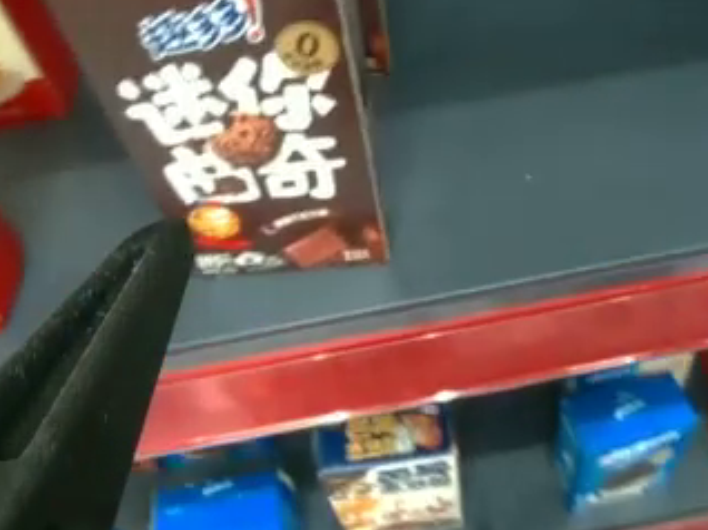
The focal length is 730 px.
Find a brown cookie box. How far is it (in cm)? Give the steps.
Pixel: (250, 92)
Edges: (92, 82), (359, 69)
Size in pixels = sqrt((359 - 92)^2 + (82 - 69)^2) = 267 px
Actual size ≈ 8.6 cm
Depth = focal length * actual size / size in pixels = 730 * 8.6 / 267 = 23.5 cm
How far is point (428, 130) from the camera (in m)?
0.366
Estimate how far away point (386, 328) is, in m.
0.304
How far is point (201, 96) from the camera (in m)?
0.241
